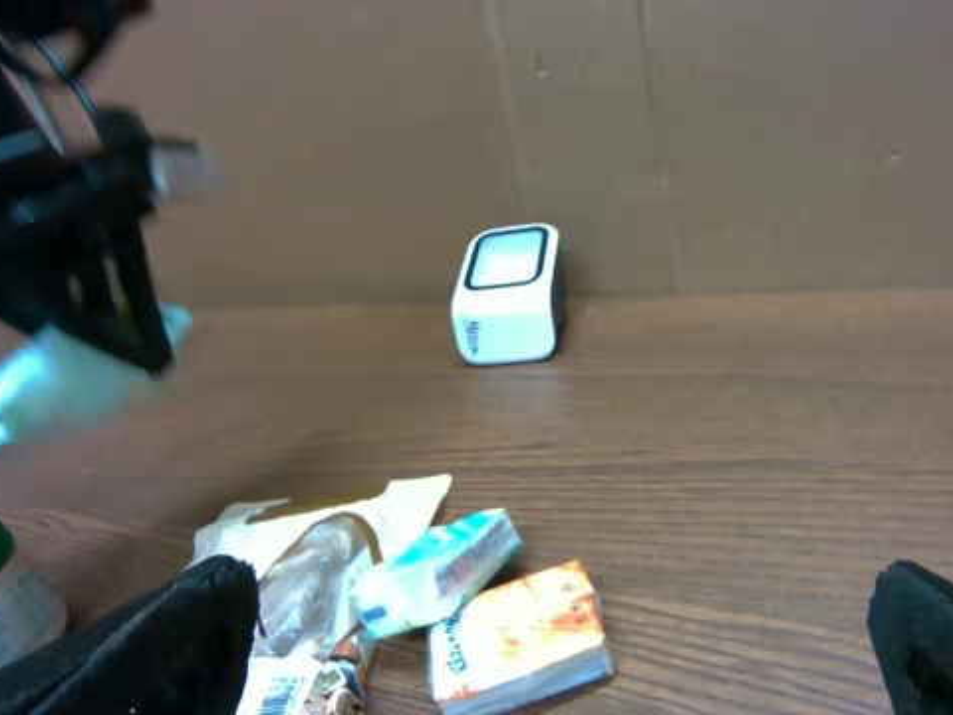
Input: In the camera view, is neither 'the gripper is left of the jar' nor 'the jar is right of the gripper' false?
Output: no
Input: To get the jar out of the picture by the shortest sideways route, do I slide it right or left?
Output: left
